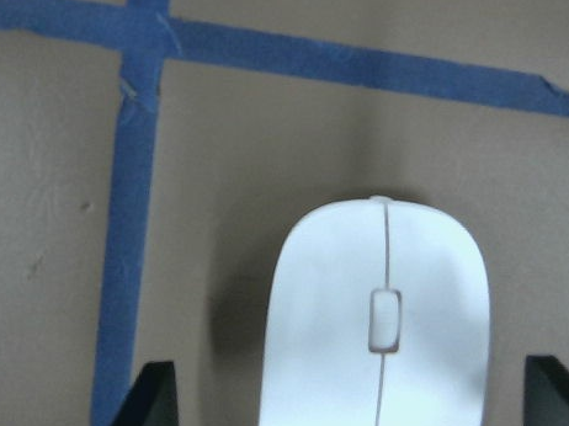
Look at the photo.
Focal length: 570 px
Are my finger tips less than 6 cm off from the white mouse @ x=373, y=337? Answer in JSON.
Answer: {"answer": true}
